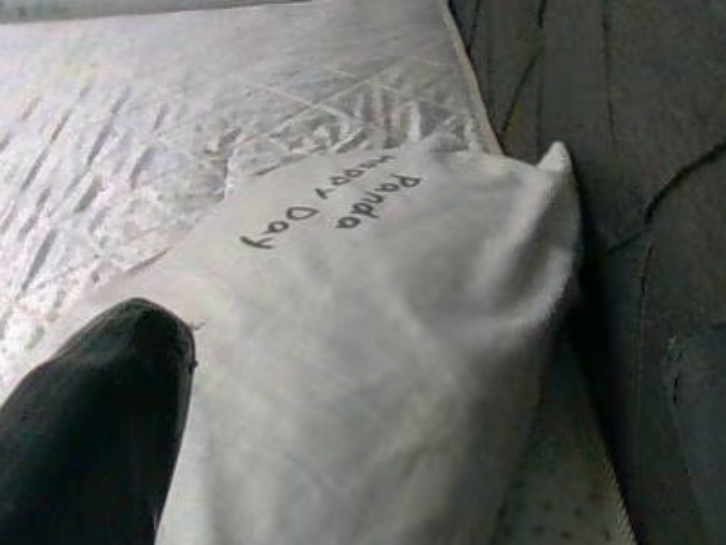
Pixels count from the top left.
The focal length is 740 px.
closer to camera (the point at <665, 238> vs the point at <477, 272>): The point at <665, 238>
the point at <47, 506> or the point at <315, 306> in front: The point at <47, 506>
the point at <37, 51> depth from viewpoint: 121.9 centimetres
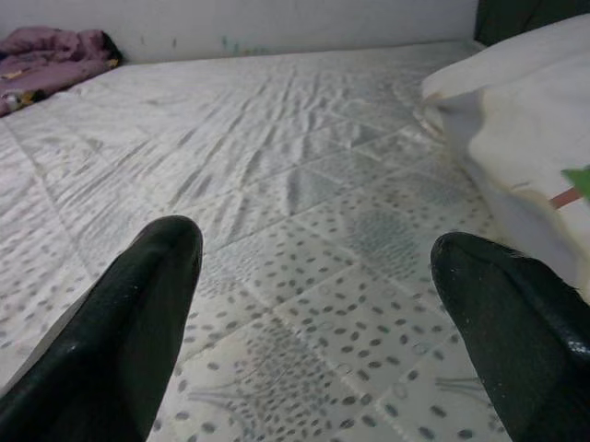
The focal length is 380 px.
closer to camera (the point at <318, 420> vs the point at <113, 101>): The point at <318, 420>
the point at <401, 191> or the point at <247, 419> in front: The point at <247, 419>
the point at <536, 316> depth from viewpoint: 6.4 centimetres
